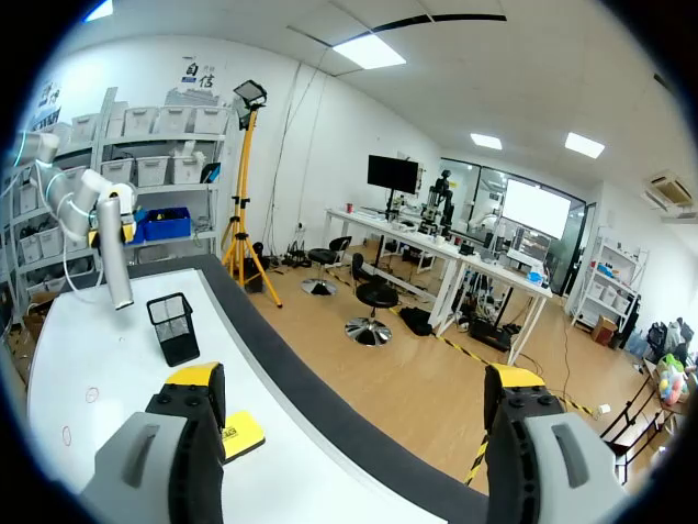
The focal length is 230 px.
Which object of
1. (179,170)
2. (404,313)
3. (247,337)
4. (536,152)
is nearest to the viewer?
(247,337)

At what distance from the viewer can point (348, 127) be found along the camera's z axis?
302.2 cm

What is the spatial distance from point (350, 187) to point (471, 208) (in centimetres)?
329.6

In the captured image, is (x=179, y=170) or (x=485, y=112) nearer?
(x=179, y=170)

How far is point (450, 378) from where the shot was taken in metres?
1.35

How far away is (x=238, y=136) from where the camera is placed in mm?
2008

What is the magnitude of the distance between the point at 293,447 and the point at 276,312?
5.513ft

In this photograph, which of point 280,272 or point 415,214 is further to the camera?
point 415,214

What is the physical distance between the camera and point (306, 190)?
115.05 inches

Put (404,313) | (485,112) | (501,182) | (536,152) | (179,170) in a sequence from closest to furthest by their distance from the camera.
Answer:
(179,170)
(404,313)
(485,112)
(536,152)
(501,182)

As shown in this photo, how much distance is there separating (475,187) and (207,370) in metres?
5.92

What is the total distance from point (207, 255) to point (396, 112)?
418.2 cm

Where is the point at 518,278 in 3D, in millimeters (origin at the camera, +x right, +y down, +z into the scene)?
(1232, 112, 1353)

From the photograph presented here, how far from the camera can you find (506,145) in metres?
3.32

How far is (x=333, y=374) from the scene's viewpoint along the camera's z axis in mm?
1307

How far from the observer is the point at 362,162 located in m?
3.45

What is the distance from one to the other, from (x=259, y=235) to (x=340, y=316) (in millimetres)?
1466

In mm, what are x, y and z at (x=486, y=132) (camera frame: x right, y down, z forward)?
(2463, -2370, 3156)

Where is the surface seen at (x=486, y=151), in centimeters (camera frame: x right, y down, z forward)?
(307.8, -253.1, 410.9)

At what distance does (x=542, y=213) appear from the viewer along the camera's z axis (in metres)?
1.37

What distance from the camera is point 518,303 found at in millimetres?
2982

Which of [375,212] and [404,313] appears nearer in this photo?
[404,313]

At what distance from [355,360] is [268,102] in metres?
2.75
